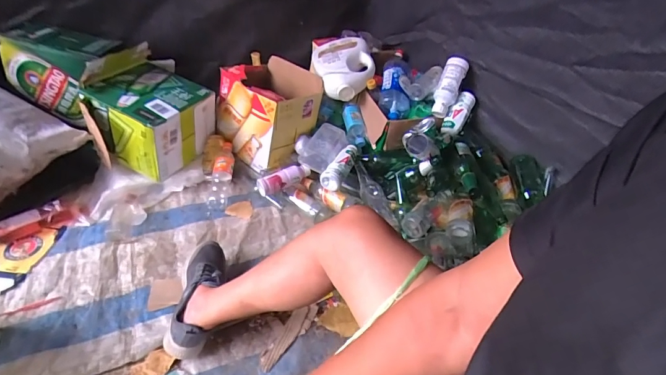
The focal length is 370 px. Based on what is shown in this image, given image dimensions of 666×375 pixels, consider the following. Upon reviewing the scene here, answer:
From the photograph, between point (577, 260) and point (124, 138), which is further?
point (124, 138)

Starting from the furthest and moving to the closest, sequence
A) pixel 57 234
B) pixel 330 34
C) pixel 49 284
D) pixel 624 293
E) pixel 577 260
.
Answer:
pixel 330 34
pixel 57 234
pixel 49 284
pixel 577 260
pixel 624 293

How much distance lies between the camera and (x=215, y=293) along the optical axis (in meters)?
0.768

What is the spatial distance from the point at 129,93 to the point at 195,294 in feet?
2.155

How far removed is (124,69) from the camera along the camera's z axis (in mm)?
1143

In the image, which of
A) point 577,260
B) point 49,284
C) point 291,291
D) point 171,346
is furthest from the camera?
point 49,284

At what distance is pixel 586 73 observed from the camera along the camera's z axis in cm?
89.7

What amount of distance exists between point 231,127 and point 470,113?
0.779m

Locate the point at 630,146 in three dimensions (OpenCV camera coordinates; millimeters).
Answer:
(191, -26, 237)

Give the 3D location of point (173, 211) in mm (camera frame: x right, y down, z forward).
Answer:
(-485, 72, 1125)

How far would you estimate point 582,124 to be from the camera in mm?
956

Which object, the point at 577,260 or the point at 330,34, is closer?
the point at 577,260

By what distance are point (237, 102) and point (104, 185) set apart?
50.1 centimetres

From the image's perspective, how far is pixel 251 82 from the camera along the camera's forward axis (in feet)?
3.972

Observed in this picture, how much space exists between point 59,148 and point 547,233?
1.224 metres

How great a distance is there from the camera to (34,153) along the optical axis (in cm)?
100.2

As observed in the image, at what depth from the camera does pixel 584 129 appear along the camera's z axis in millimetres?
948

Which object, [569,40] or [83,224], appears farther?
[83,224]

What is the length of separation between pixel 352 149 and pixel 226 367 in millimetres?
688

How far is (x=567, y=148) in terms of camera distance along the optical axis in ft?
3.172

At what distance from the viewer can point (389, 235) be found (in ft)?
1.880

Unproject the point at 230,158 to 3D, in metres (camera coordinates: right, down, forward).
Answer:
(-0.331, -0.095, 1.198)

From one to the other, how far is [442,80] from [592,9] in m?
0.400
